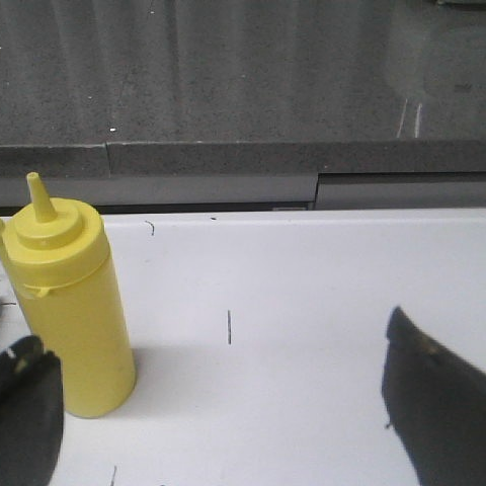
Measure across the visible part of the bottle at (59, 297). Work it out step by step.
True size ≈ 5.9 cm
Opposite edges: (25, 316), (113, 269)
Apparent size = √((113 − 25)² + (316 − 269)²) = 100 px
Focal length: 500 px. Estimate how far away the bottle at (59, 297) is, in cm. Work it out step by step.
Distance = focal length × true size / apparent size = 500 × 5.9 / 100 = 29.5 cm
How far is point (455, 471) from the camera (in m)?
0.085
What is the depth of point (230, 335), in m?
0.438
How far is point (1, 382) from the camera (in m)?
0.090
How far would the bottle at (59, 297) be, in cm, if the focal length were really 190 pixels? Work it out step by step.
Distance = focal length × true size / apparent size = 190 × 5.9 / 100 = 11.2 cm
